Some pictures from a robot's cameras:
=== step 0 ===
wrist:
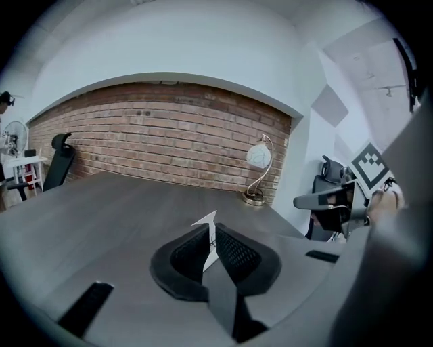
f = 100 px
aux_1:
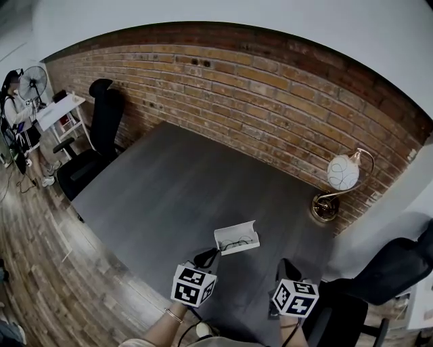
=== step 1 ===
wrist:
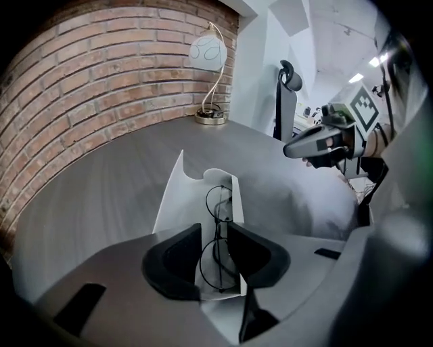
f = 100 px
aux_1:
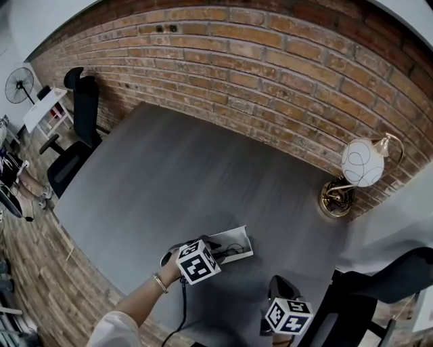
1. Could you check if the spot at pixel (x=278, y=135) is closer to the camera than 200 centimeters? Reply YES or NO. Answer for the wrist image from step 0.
YES
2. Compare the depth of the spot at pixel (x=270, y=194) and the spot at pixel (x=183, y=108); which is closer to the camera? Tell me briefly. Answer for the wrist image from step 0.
It's the spot at pixel (x=183, y=108).
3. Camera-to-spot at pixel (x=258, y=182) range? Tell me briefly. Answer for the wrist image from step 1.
Its depth is about 19.5 centimeters.
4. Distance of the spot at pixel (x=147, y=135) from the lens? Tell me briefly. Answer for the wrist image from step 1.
31.3 centimeters from the camera.
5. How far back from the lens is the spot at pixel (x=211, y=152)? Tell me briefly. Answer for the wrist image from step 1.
Around 25.5 centimeters.
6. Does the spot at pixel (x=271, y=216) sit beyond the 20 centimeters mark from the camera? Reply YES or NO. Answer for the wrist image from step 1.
NO
